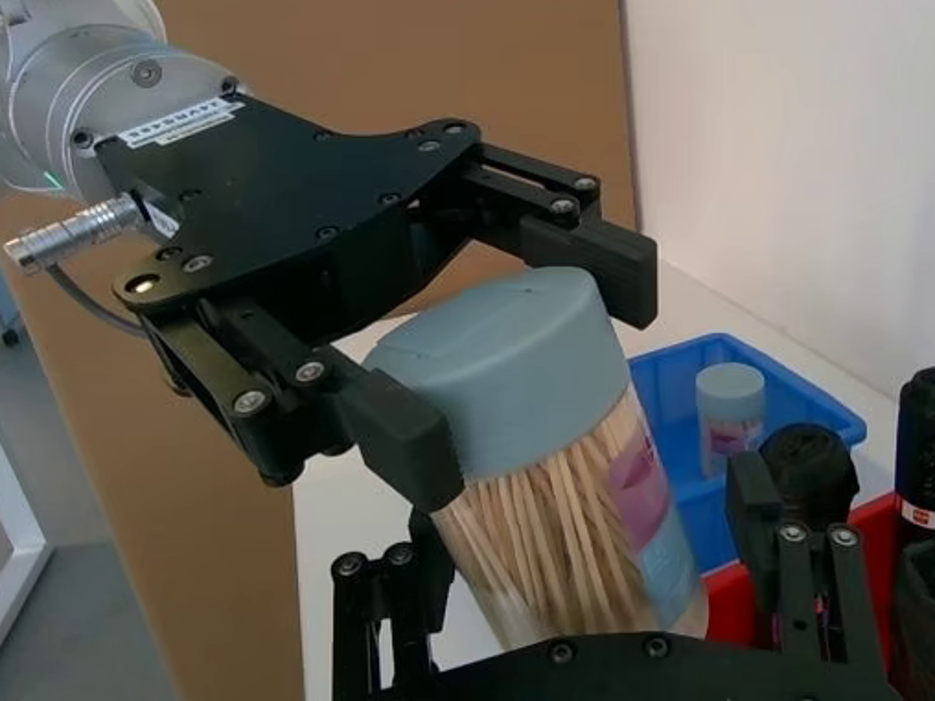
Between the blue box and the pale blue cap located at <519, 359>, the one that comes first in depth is the pale blue cap.
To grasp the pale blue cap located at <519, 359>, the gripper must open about 3.5 centimeters.
